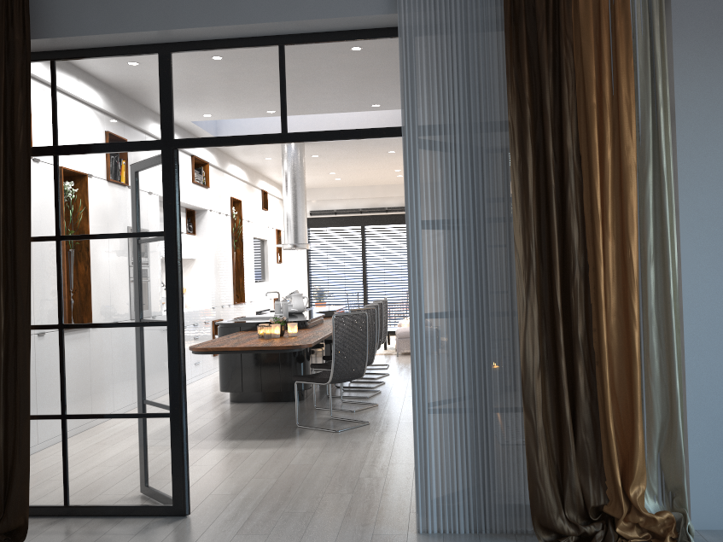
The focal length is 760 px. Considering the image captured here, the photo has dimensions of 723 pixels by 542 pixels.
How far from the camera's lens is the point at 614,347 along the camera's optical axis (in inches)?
148

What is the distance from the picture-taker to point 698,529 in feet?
12.5

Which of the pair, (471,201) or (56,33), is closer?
(471,201)

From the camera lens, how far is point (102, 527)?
13.6 feet

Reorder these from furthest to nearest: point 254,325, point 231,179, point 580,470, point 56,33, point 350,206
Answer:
point 350,206 → point 231,179 → point 254,325 → point 56,33 → point 580,470

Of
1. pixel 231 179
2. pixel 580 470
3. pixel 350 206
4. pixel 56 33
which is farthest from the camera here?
pixel 350 206

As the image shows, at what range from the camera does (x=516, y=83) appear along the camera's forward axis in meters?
3.79

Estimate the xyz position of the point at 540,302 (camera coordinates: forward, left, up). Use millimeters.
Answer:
(3766, -889, -157)

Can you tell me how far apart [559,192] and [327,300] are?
13.6 m

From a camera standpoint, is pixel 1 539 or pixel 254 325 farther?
pixel 254 325

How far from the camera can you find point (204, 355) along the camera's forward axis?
10.6 meters

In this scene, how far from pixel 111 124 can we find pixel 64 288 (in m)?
0.99

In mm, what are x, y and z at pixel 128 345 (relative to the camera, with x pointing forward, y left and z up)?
(4333, 1339, -427)

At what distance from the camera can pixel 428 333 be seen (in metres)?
3.90

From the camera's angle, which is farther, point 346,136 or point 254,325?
point 254,325

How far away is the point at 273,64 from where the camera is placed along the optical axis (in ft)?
14.0

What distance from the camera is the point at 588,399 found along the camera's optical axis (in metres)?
3.76

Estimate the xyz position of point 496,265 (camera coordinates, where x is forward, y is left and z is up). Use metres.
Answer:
(3.89, -0.69, 0.03)

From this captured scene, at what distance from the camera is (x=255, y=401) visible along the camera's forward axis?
324 inches

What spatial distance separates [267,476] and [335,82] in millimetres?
2642

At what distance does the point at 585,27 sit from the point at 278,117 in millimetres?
1690

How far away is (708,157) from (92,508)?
12.6 ft

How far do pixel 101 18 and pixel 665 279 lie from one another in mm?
3273
